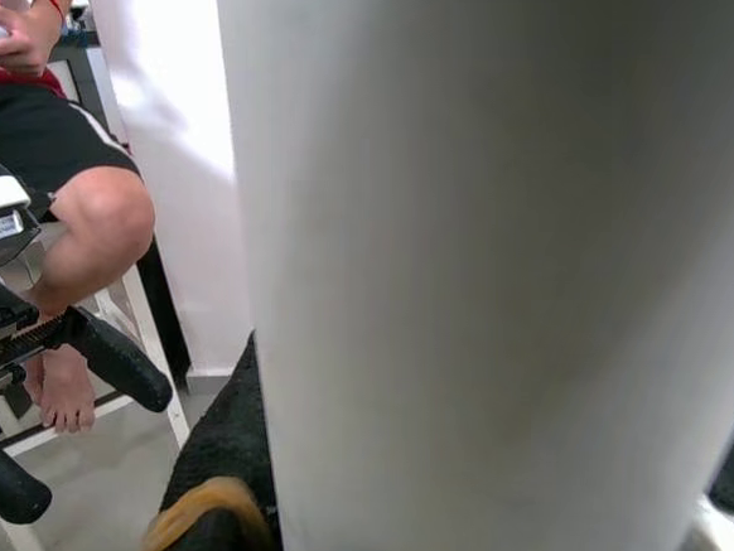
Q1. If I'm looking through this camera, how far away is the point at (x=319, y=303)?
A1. Roughly 5.5 cm from the viewpoint.

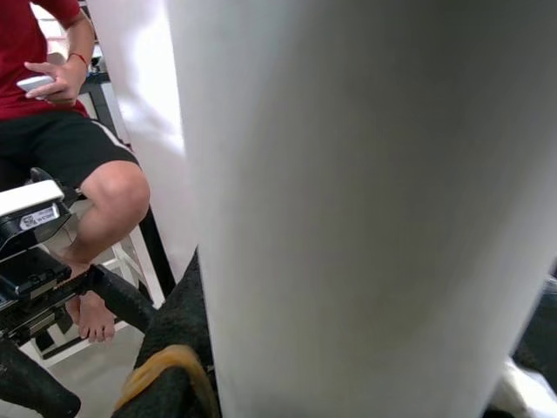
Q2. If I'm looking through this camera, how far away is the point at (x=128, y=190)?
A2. Roughly 78.7 cm from the viewpoint.

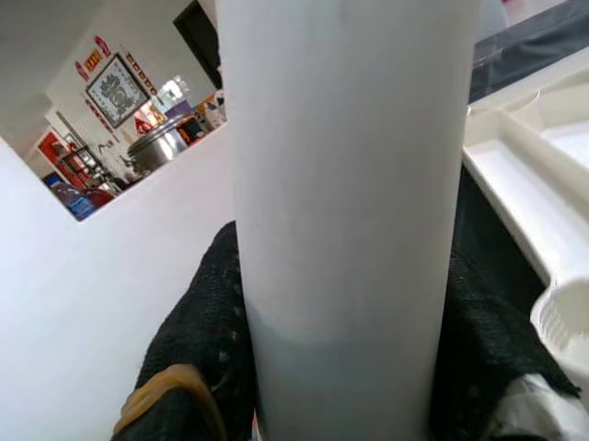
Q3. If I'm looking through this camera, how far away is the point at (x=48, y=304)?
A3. Roughly 81.0 cm from the viewpoint.

